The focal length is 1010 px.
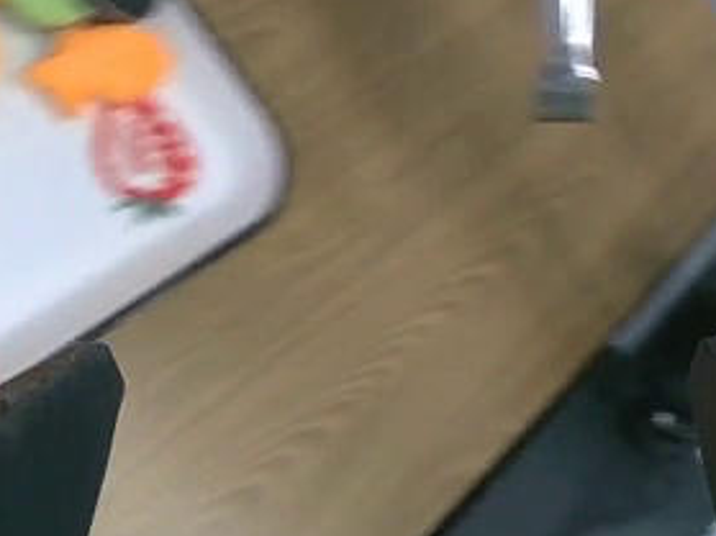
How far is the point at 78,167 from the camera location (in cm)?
43.5

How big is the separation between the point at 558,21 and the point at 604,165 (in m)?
0.266

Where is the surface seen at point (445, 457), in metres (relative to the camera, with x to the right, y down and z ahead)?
(0.043, 0.093, 0.493)

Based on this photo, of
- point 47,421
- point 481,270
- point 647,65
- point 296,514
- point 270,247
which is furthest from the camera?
point 647,65

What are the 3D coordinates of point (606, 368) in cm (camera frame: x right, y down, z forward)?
(14.3, 5.7, 56.9)

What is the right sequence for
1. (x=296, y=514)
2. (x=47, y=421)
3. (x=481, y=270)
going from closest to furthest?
(x=47, y=421)
(x=296, y=514)
(x=481, y=270)

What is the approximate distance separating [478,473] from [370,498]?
0.066m

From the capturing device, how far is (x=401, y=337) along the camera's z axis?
19.73 inches

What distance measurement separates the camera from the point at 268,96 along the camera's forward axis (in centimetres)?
50.6

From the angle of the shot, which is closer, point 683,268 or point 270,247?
point 270,247

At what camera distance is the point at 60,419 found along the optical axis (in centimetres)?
13.2

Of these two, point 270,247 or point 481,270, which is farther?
point 481,270

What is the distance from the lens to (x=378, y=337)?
493 millimetres

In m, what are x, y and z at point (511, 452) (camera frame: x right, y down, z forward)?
(0.080, 0.095, 0.516)

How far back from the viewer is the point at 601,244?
603 mm

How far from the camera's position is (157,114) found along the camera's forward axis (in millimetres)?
463

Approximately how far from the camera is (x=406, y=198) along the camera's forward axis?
1.745 ft

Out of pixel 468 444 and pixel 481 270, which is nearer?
pixel 468 444

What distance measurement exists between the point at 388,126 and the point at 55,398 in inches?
16.76

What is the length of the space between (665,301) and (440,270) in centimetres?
17.2

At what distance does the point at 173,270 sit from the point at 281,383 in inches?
2.81

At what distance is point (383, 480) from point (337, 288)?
0.309 feet

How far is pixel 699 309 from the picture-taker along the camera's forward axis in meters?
0.595
